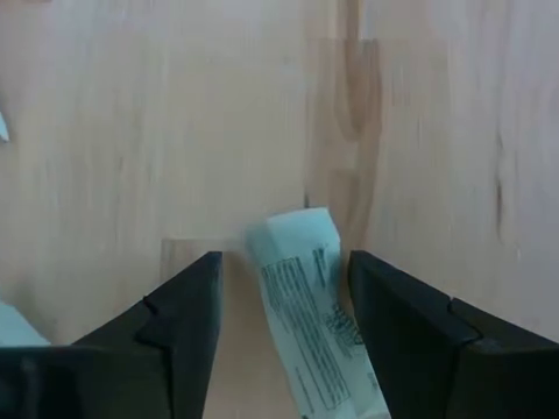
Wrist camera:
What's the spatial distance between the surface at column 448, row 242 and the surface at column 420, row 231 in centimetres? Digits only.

0.8

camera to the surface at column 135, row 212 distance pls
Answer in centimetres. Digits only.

11.1

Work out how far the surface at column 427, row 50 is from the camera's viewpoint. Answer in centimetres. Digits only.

11.4

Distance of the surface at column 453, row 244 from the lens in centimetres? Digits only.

10.8

